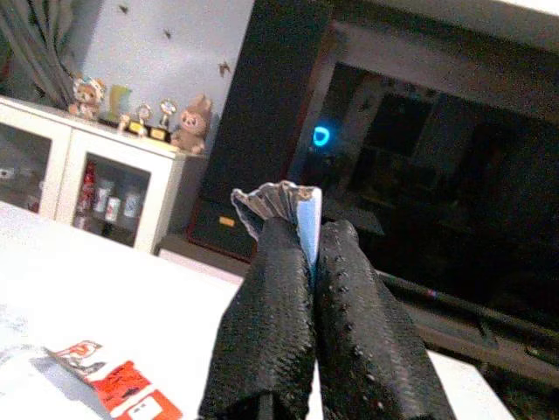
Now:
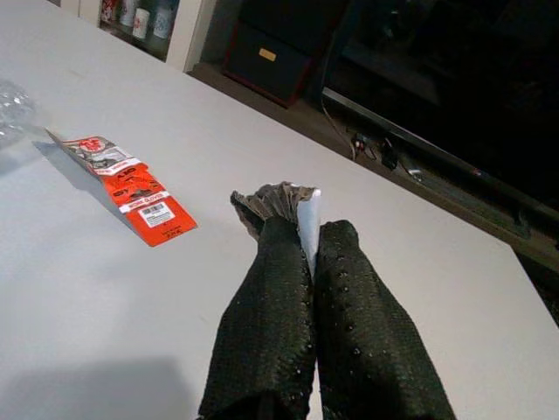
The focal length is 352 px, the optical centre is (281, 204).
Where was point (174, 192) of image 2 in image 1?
[157, 383]
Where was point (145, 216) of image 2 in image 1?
[134, 415]
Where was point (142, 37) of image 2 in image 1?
[114, 219]
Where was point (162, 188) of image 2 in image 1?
[148, 382]
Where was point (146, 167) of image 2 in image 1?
[132, 364]
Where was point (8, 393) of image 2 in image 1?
out of view
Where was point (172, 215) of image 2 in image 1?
[160, 410]
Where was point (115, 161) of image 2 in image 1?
[104, 363]
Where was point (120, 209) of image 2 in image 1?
[112, 414]
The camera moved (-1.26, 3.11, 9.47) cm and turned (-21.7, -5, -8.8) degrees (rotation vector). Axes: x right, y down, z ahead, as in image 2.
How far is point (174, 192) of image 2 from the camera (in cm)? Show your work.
Match in image 1: (157, 383)
Lens distortion: small
Corrected for the turn = (157, 383) rotated by (21.7, 5, 8.8) degrees = (188, 219)
Disparity in y = 219 - 192 = 27 px
Pixels from centre = 219 - 204 = 15 px
Depth = (focal length * move down - pixels from centre * move ahead) / disparity = (352 * 3.11 - 15 * 9.47) / 27 = (1094.72 - 142.05) / 27 = 952.67 / 27 = 35.3 cm
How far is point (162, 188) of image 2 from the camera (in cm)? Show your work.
Match in image 1: (148, 382)
Lens distortion: small
Corrected for the turn = (148, 382) rotated by (21.7, 5, 8.8) degrees = (180, 217)
Disparity in y = 217 - 188 = 29 px
Pixels from centre = 217 - 204 = 13 px
Depth = (focal length * move down - pixels from centre * move ahead) / disparity = (352 * 3.11 - 13 * 9.47) / 29 = (1094.72 - 123.11) / 29 = 971.61 / 29 = 33.5 cm
